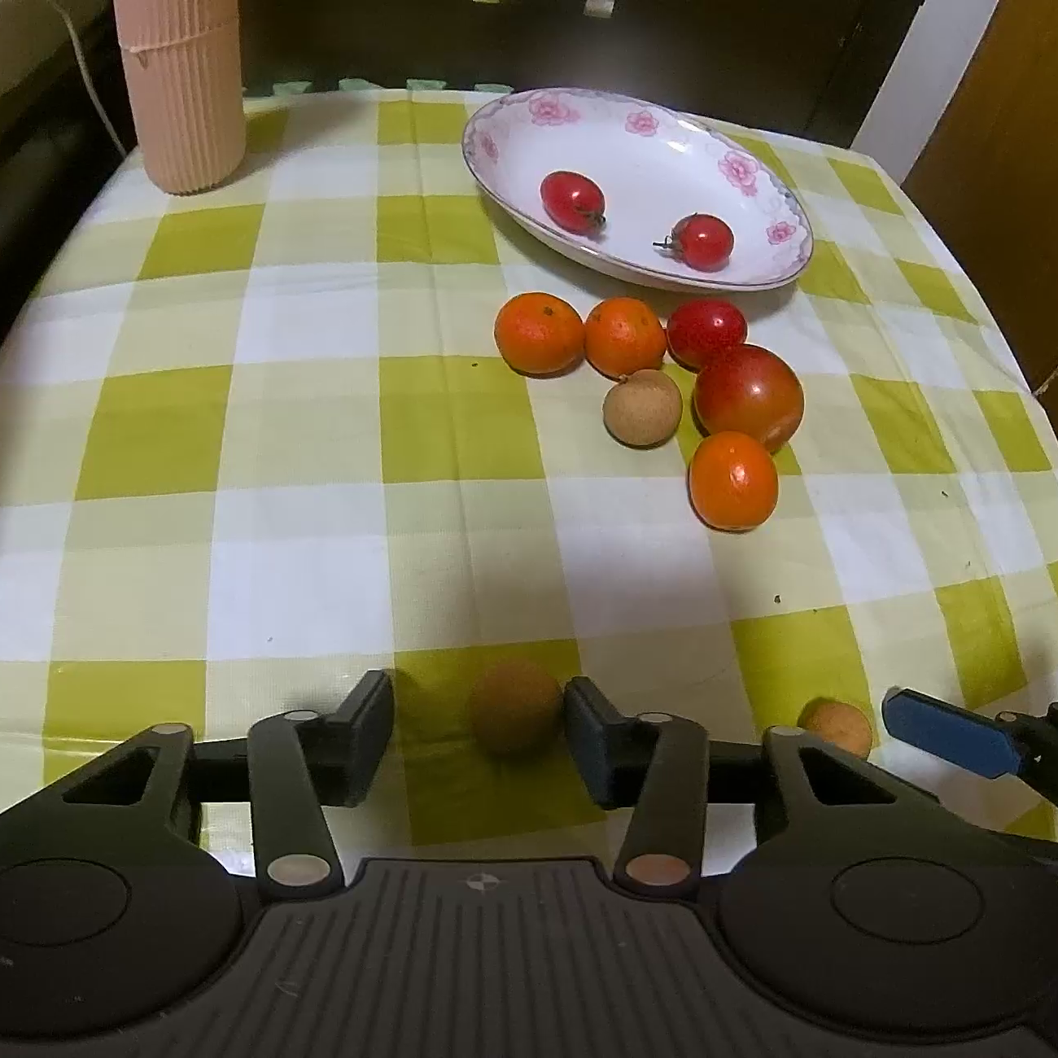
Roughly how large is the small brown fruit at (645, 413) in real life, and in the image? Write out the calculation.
True size ≈ 2.5 cm
Endpoints: (624, 381), (664, 441)
Apparent size = √((664 − 624)² + (441 − 381)²) = 72 px
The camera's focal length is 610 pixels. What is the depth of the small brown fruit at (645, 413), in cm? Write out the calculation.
Depth = focal length × true size / apparent size = 610 × 2.5 / 72 = 21.2 cm
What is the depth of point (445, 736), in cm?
16.3
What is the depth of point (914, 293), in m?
0.29
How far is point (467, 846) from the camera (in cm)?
15.1
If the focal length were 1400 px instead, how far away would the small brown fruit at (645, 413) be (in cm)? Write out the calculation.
Depth = focal length × true size / apparent size = 1400 × 2.5 / 72 = 48.6 cm
